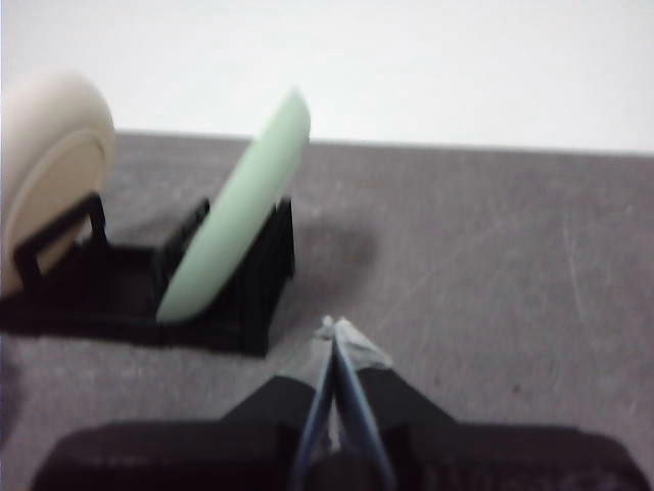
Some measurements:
1. Between the spot at (376, 388) and the spot at (447, 94), which is at greater depth? Answer in a sentence.
The spot at (447, 94), it's more distant.
2. Give a pixel on the green plate, and its distance along the optical axis in inches.
(236, 220), 10.3in
3. So how far away from us is the spot at (158, 222) in this picture? (Unit: inches) Answer in a sentence.
The spot at (158, 222) sits about 20.7in away.
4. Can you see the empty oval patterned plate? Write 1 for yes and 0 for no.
0
5. From where this photo was taken, how far away is the cream plate? (Unit: inches) Tell me briefly.
Depth: 12.6in.
